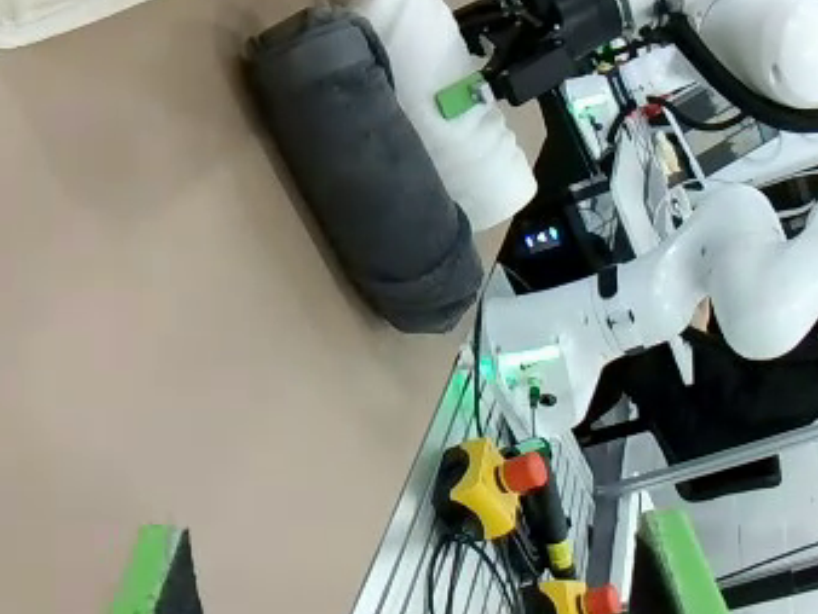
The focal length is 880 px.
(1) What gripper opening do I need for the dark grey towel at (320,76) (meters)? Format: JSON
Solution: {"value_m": 0.076}
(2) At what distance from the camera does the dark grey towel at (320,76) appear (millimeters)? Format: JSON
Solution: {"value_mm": 475}
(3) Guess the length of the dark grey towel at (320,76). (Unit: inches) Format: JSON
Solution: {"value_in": 8.3}
